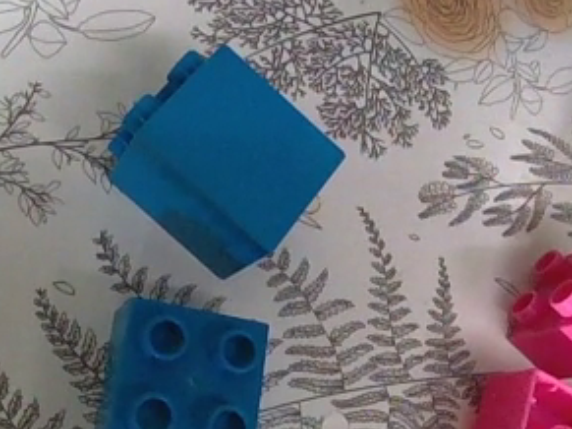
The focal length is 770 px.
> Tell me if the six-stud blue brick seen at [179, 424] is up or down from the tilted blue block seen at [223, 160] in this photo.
Down.
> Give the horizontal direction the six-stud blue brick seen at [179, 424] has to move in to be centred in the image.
Right.
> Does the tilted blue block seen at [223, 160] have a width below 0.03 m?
No.
